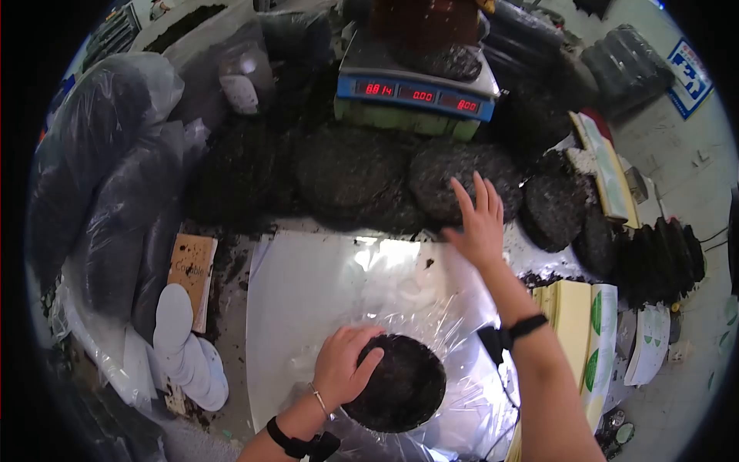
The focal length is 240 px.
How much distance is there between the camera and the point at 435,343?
0.356 m

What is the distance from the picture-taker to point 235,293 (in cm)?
40.7

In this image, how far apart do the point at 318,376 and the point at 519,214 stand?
0.537 m

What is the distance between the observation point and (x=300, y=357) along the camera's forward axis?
373 mm

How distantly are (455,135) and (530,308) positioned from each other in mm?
443

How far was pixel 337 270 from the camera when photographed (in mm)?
426

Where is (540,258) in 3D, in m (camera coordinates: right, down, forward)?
(0.383, 0.042, 0.504)

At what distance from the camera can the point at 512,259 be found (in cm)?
49.6

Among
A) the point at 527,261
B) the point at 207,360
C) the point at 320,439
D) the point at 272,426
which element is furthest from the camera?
the point at 527,261

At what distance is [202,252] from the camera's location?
39.9 cm

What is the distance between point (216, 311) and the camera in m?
0.387

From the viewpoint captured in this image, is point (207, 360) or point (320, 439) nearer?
point (320, 439)

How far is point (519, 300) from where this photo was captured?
12.35 inches

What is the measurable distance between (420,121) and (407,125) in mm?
36

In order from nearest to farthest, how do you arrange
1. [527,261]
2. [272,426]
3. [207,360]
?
[272,426] → [207,360] → [527,261]

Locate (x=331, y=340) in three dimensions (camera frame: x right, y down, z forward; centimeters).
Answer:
(-8.7, 15.5, 34.5)

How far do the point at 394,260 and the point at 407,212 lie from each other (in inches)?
3.71

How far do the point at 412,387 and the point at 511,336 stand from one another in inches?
7.52

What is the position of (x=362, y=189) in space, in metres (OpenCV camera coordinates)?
(-0.043, -0.092, 0.410)

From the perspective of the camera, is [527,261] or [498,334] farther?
[527,261]

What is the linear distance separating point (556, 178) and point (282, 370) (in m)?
0.843

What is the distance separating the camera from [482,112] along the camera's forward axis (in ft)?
1.418

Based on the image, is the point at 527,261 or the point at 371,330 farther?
the point at 527,261
